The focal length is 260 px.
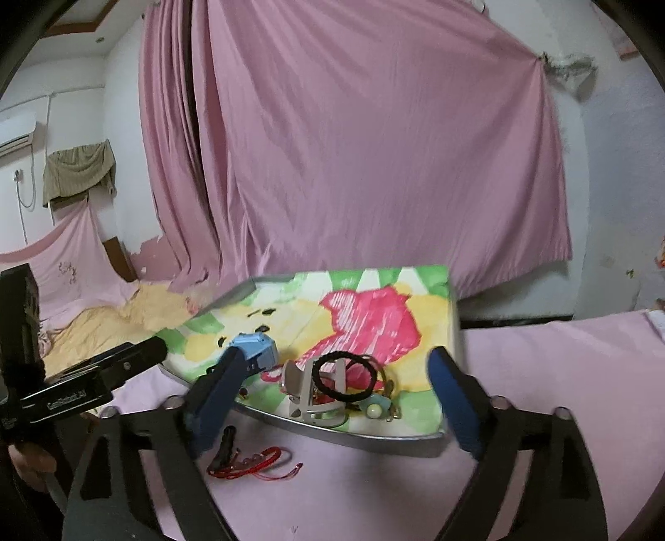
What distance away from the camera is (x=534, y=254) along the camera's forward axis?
80.9 cm

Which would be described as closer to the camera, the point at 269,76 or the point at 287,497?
the point at 287,497

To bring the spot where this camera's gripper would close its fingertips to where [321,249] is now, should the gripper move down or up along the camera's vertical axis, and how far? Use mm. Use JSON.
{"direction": "up", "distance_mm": 157}

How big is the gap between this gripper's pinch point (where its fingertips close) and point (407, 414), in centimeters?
10.5

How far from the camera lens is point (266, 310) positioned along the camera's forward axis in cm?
39.5

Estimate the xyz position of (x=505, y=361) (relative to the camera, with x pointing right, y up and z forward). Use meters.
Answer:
(0.171, -0.082, 0.205)

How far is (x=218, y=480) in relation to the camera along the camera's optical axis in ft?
0.469

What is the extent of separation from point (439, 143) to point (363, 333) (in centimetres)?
82.6

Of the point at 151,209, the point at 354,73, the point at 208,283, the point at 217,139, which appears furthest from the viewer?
the point at 151,209

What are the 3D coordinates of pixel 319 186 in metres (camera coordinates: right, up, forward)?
(-0.058, 0.365, 0.951)

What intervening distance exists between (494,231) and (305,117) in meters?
0.859

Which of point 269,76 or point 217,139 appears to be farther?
point 217,139

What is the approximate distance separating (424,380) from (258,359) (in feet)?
0.522

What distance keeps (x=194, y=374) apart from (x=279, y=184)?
861 millimetres

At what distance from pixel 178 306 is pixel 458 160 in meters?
1.577

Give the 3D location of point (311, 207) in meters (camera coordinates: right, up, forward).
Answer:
(-0.092, 0.289, 0.978)

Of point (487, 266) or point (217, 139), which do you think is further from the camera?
point (217, 139)

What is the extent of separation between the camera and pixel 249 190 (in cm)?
97.9

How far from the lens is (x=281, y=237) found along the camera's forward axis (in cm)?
100.0

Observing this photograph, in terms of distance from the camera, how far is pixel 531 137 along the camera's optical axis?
0.632 meters

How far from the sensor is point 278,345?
1.005 ft

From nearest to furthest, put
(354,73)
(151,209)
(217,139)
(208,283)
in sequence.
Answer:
(354,73), (217,139), (208,283), (151,209)

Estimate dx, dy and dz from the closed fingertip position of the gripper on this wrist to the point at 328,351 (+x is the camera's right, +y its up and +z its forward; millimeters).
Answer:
(-8, -44, 153)

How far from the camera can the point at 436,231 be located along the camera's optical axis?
35.53 inches

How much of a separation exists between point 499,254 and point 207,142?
134.2 cm

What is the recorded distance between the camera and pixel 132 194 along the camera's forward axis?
1548 mm

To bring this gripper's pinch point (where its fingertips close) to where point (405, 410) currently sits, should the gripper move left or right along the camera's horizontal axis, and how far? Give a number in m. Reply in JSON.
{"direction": "right", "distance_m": 0.058}
